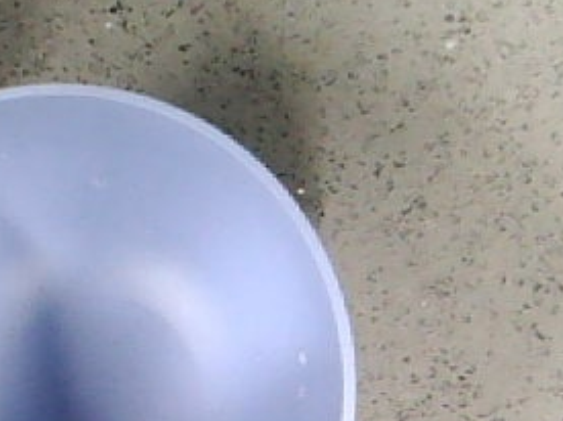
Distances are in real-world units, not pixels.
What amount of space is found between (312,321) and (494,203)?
0.288 ft

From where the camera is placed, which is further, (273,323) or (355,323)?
(355,323)

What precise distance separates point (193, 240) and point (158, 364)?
0.040 m

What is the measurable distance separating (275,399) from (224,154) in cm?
7.6

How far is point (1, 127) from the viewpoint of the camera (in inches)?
9.96

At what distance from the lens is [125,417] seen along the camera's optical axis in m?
0.291

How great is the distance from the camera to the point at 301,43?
1.079 ft

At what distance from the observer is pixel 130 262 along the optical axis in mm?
296

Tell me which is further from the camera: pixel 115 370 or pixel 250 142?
pixel 250 142

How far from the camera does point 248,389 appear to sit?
11.29 inches

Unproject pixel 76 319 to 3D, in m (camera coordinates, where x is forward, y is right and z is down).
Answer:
(0.297, -0.062, 0.033)

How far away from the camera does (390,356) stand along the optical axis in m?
0.301

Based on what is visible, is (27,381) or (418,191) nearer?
(27,381)

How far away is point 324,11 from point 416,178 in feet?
0.209

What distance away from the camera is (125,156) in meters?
0.262

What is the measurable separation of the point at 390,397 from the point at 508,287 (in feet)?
0.159

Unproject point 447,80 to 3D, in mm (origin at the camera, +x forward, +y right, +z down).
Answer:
(323, 51, -40)

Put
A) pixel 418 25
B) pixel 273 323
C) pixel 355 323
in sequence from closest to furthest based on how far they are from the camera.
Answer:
pixel 273 323, pixel 355 323, pixel 418 25

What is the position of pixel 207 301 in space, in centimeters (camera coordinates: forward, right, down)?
(29.3, -2.2, 2.7)

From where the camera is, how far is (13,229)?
28.1 cm

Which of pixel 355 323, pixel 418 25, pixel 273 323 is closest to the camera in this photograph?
pixel 273 323

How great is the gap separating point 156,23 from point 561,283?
0.151 metres

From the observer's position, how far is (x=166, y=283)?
29.5 cm
